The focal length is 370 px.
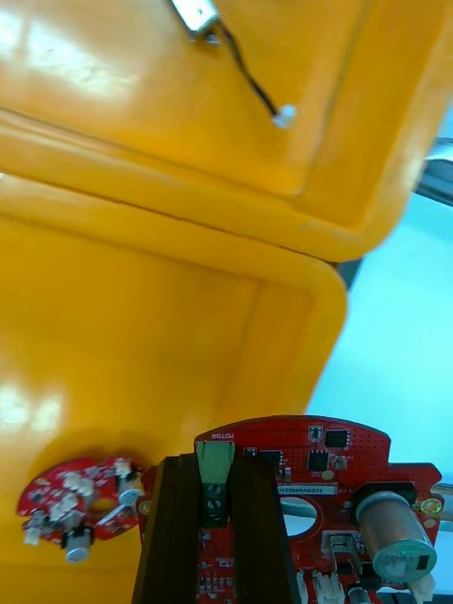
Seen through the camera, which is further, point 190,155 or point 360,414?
point 360,414

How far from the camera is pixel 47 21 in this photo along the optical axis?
167 millimetres

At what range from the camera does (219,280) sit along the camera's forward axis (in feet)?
0.726

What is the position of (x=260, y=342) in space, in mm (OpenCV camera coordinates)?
(25, 28, 215)

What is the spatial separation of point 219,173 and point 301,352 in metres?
0.105

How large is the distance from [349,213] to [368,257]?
7.8 centimetres

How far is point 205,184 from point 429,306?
0.639ft

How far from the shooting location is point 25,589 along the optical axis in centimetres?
26.5

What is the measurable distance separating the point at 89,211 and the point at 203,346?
12.4 centimetres

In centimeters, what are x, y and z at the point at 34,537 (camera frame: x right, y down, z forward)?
(-12.3, 16.4, 24.6)

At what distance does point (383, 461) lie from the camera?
0.360 ft

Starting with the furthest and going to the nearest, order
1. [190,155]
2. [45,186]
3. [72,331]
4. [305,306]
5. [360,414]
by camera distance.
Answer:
[360,414]
[72,331]
[190,155]
[305,306]
[45,186]

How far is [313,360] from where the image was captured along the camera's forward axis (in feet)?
0.569

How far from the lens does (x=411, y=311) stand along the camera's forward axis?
0.828ft

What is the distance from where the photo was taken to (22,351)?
21.6 centimetres

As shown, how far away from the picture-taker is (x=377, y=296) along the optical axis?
9.59 inches

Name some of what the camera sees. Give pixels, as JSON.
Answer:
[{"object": "red circuit board", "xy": [326, 471]}]

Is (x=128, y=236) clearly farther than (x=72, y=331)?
No
